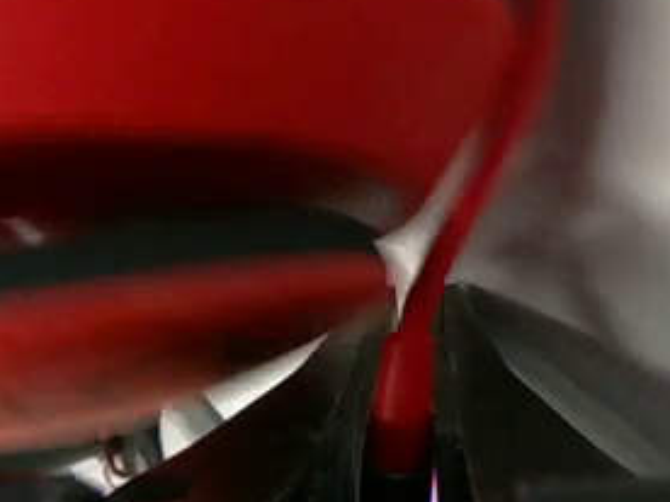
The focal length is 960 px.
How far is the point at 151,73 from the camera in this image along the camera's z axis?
0.072 metres

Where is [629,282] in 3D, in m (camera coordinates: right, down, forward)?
(0.034, 0.004, 0.108)

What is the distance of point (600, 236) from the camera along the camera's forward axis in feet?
0.362

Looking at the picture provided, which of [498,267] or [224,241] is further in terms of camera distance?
[498,267]

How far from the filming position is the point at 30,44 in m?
0.069

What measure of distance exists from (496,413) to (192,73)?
0.045 metres

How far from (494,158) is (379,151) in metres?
0.034

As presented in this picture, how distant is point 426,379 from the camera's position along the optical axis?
0.395ft

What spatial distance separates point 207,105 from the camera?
2.95 inches

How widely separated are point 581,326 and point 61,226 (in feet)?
0.213

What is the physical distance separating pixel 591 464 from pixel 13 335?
4.9 centimetres

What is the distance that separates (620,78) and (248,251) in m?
0.044

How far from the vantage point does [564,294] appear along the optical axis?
12.1 centimetres

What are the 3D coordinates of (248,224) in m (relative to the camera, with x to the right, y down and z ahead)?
(-0.008, -0.003, 0.087)

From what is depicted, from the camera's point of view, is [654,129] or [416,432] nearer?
[654,129]

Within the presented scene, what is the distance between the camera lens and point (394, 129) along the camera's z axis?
8.4 centimetres

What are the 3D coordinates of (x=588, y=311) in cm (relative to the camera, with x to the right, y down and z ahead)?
(3.2, 0.8, 11.7)

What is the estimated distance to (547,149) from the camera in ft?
0.377

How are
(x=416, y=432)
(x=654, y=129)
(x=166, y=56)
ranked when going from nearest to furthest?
1. (x=166, y=56)
2. (x=654, y=129)
3. (x=416, y=432)

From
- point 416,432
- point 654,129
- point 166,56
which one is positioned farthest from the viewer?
point 416,432

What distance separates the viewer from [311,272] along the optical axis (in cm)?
8.9

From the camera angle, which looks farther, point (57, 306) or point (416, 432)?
point (416, 432)
